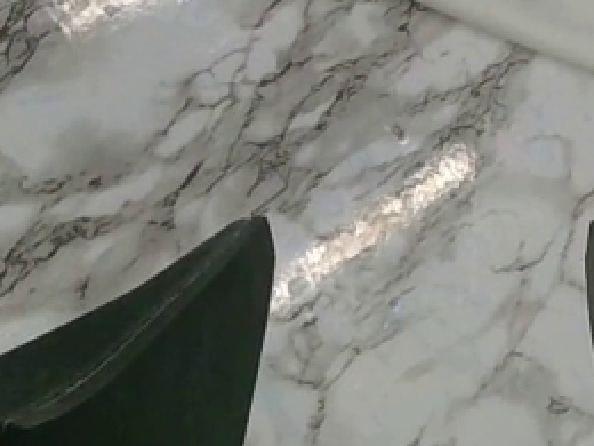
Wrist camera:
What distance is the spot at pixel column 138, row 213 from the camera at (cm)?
33.5 centimeters

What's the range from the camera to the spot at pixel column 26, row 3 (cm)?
31.4 centimeters

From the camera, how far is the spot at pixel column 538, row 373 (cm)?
40.5 centimeters

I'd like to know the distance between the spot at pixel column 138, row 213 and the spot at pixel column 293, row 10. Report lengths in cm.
9.6 centimeters

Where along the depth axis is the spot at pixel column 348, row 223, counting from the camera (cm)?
36.4 centimeters

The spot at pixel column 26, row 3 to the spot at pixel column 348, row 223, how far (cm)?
14.2 centimeters

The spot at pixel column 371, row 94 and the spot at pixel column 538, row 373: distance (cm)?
15.1 centimeters

